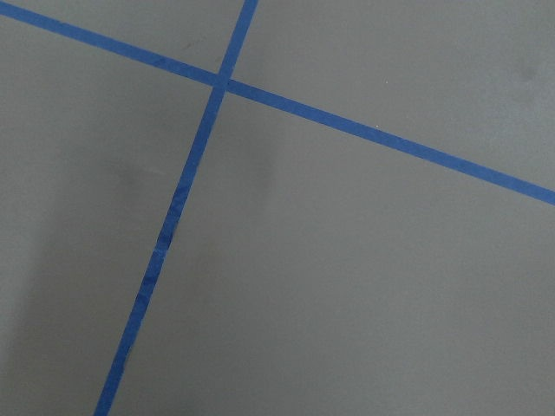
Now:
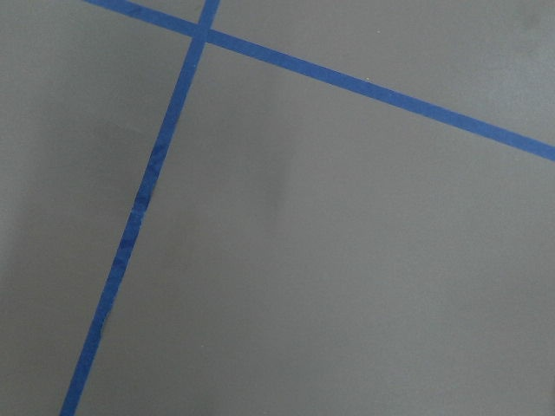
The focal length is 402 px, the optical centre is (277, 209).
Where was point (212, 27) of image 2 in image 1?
[231, 77]
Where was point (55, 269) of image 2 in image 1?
[80, 306]
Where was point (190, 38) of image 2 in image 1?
[211, 87]
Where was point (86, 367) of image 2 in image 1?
[108, 399]
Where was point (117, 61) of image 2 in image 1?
[142, 109]
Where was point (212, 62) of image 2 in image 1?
[232, 110]
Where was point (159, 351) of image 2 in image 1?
[178, 384]
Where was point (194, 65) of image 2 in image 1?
[215, 112]
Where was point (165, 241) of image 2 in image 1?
[185, 278]
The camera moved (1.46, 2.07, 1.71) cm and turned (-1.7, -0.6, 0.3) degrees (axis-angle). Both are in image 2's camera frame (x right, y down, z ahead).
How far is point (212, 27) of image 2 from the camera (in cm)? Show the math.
Match in image 1: (231, 77)
Lens distortion: small
Corrected for the turn = (231, 77) rotated by (1.7, 0.6, -0.3) degrees = (234, 64)
Disparity in y = 64 − 27 = 37 px
Pixels from centre = 64 − 209 = -145 px
Depth = (focal length × move down − pixels from centre × move ahead) ÷ disparity = (402 × 2.07 − (-145) × 1.71) ÷ 37 = (832.14 − (-247.95)) ÷ 37 = 1080.09 ÷ 37 = 29.2 cm
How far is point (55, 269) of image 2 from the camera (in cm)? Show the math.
Match in image 1: (80, 306)
Lens distortion: small
Corrected for the turn = (80, 306) rotated by (1.7, 0.6, -0.3) degrees = (87, 294)
Disparity in x = 87 − 55 = 32 px
Pixels from centre = 87 − 277 = -190 px
Depth = (focal length × move right − pixels from centre × move ahead) ÷ disparity = (402 × 1.46 − (-190) × 1.71) ÷ 32 = (586.92 − (-324.9)) ÷ 32 = 911.82 ÷ 32 = 28.5 cm
